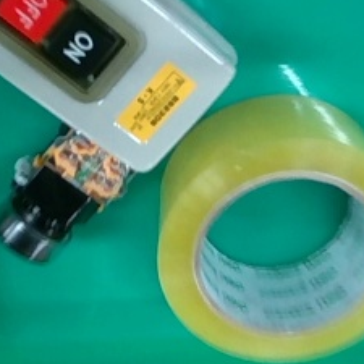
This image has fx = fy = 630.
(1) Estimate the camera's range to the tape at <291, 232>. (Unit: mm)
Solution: Roughly 314 millimeters.
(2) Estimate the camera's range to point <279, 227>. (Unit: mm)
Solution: Roughly 312 millimeters.
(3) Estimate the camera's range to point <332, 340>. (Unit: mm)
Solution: Roughly 284 millimeters.
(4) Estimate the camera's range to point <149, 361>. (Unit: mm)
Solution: Roughly 329 millimeters.
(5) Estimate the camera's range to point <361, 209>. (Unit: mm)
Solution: Roughly 280 millimeters.
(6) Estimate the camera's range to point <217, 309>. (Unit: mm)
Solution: Roughly 275 millimeters.
